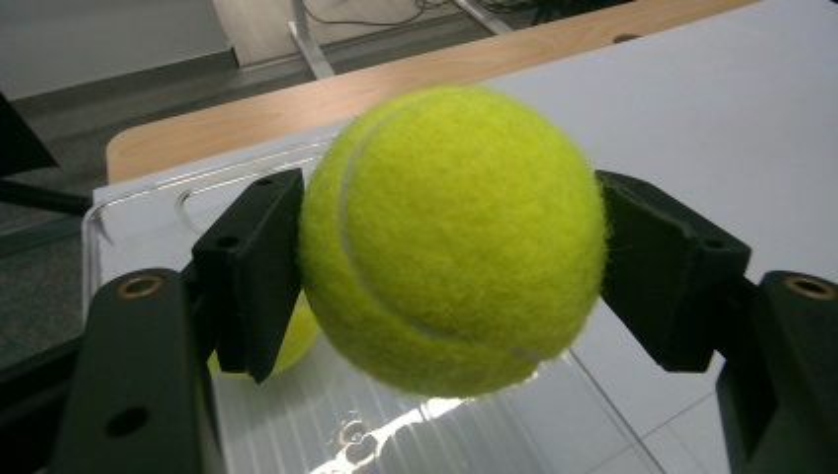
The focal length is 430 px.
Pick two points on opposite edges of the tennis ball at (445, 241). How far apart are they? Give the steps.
Physical size: about 6.6 cm
Endpoints: (301, 241), (603, 241)
Size in the image = 603 - 301 = 302 px
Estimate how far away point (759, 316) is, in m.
0.07
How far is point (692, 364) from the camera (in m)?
0.08
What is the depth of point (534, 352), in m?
0.09
